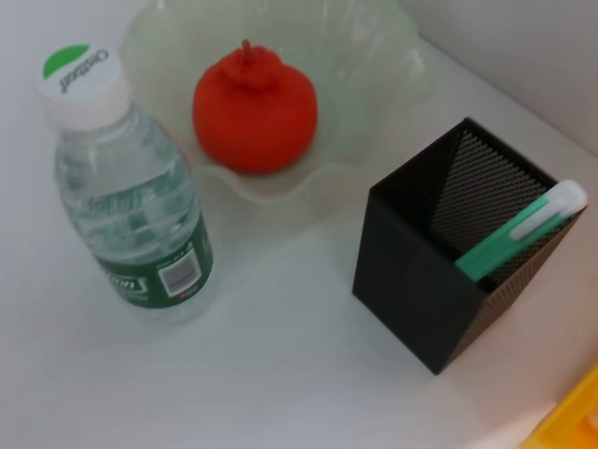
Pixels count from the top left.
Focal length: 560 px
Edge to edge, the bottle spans fifty-five millimetres.
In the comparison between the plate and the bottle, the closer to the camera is the bottle.
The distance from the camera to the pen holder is two hundred sixty-five millimetres.
